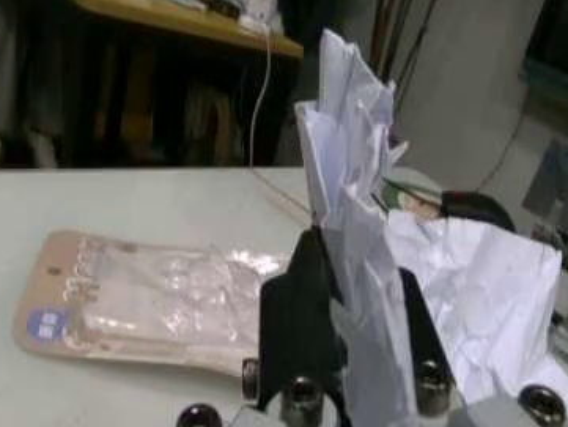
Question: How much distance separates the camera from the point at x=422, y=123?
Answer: 258 centimeters.

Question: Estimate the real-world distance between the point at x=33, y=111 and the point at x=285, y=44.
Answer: 102 centimeters.

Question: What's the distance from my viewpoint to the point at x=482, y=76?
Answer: 239 centimeters.

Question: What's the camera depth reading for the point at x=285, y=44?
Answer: 164 centimeters.

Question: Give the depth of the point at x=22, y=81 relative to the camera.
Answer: 190 centimeters.

